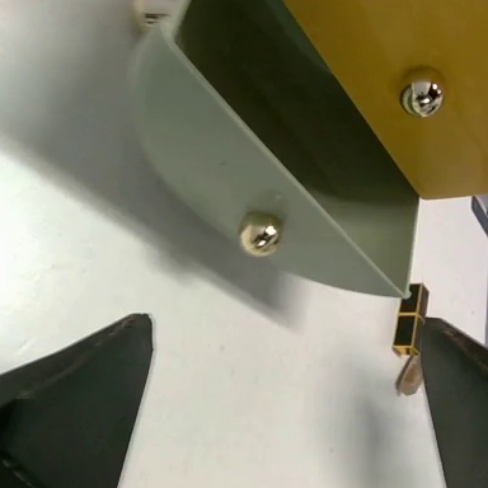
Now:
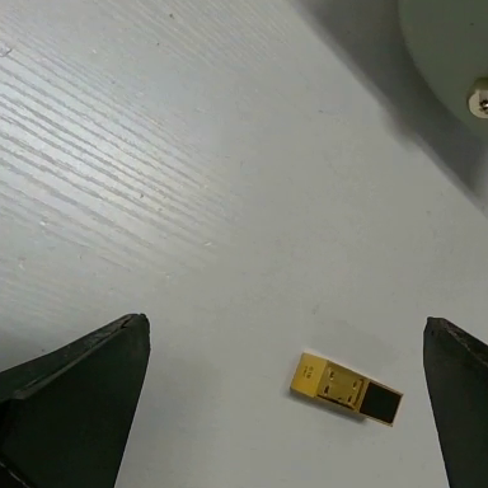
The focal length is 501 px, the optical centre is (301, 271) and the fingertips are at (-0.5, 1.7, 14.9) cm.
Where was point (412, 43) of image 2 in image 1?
[163, 172]
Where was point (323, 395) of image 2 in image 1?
out of view
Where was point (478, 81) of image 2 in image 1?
[249, 215]
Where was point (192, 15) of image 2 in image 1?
out of view
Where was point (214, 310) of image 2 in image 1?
out of view
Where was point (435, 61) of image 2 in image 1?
[195, 192]
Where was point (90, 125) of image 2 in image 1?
out of view
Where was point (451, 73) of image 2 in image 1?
[218, 202]
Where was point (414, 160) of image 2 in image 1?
[196, 293]
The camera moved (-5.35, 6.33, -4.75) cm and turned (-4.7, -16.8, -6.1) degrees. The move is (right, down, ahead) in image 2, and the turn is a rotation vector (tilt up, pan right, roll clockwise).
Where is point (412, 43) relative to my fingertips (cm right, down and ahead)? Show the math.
Match in image 1: (163, 172)
Lens distortion: small
With the camera's turn undone = (163, 172) rotated by (4.7, 16.8, 6.1) degrees = (325, 126)
Disparity in x = 325 − 412 = -87 px
Pixels from centre = 325 − 301 = 24 px
Depth = (focal length × move right − pixels from centre × move ahead) / disparity = (501 × (-5.35) − 24 × (-4.75)) / (-87) = (-2680.35 − (-114)) / (-87) = -2566.35 / (-87) = 29.5 cm
Right of the camera ≈ 6.6 cm
Down from the camera ≈ -13.6 cm
Offset = (right, down, depth) − fingertips = (6.6, -13.6, 29.5) − (-0.5, 1.7, 14.9) = (7.1, -15.3, 14.6) cm
If I closed now, would that point be between the fingertips? no
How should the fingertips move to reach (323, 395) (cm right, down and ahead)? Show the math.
Match in image 1: out of view, so can't triangulate
Estimated depth ≈ 28.4 cm
Right of the camera = (x − centre x) × depth / focal length = (323 − 301) × 28.4 / 501 = 1.2 cm
Down from the camera = (y − centre y) × depth / focal length = (395 − 271) × 28.4 / 501 = 7.0 cm
Offset = (right, down, depth) − fingertips = (1.2, 7.0, 28.4) − (-0.5, 1.7, 14.9) = (1.7, 5.3, 13.5) cm
If I closed now, would that point be between the fingertips? no
